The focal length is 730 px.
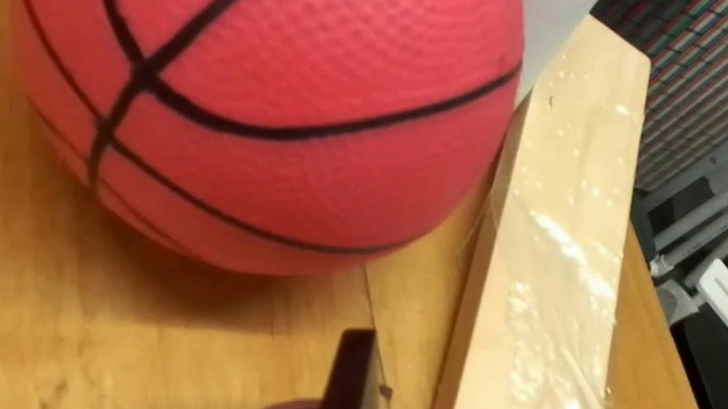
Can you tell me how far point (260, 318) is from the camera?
213 mm

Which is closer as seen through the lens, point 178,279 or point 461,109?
point 461,109

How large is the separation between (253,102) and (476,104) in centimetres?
4.8

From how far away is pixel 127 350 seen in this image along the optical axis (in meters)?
0.191

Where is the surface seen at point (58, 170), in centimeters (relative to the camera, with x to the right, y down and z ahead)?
(-8.3, -0.9, 21.0)

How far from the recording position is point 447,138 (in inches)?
6.16

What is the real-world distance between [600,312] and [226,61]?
0.167 meters

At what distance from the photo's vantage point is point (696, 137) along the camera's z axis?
1474 mm

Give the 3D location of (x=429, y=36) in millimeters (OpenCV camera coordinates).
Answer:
(13, -32, 143)

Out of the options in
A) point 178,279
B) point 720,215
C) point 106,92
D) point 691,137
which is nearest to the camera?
point 106,92

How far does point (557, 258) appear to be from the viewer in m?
0.250

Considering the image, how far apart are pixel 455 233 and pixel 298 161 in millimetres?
131

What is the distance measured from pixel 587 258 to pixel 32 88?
18.1 centimetres

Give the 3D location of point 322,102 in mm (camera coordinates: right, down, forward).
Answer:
(-7, -19, 141)

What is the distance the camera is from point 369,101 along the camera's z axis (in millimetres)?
143

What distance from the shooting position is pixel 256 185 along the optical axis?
0.148 metres

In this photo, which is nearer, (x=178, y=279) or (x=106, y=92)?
(x=106, y=92)

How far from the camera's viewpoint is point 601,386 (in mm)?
233

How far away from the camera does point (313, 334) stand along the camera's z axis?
0.218 meters

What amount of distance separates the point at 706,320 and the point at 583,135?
9.95 inches

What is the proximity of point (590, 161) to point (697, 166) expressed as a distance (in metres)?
1.455

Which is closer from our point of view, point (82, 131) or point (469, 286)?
point (82, 131)

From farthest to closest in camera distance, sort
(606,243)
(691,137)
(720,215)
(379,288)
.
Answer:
(720,215), (691,137), (606,243), (379,288)
